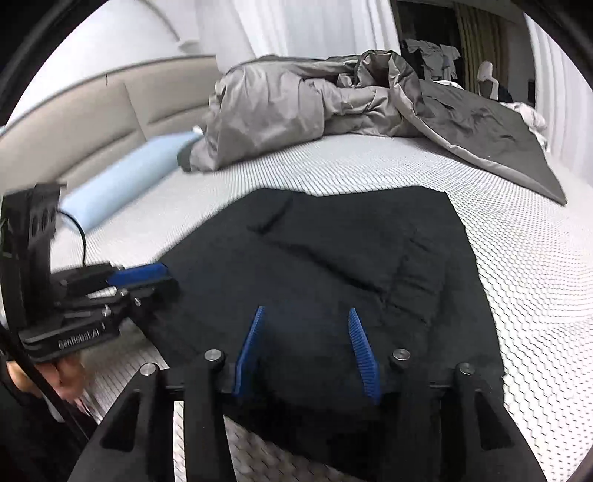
Query: is the surface at x=470, y=197 more distant from the lens than the surface at x=307, y=79
Result: No.
Query: How far is the surface at x=441, y=149 from me, looking through this camera? Round it. Don't use digits.
Result: Fifty-five centimetres.
Query: So which is further, the surface at x=189, y=218 or the surface at x=455, y=93?
Result: The surface at x=455, y=93.
Query: Find the depth of the surface at x=338, y=159. Round it. Don't use digits.
Result: Fifty-three centimetres.
